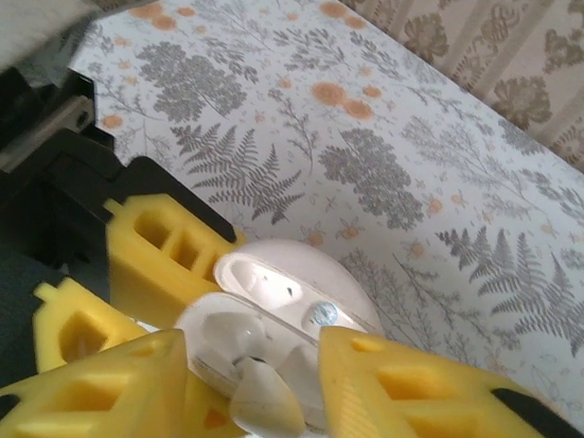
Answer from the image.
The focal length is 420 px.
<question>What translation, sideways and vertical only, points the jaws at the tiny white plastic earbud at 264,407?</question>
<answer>0.3 centimeters to the right; 1.6 centimeters down</answer>
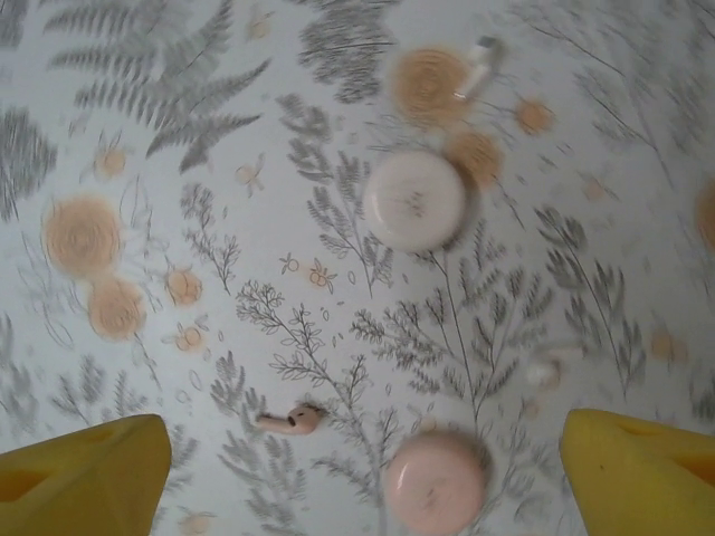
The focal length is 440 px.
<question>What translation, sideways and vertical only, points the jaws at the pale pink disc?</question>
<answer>3.6 centimeters to the right; 10.8 centimeters down</answer>
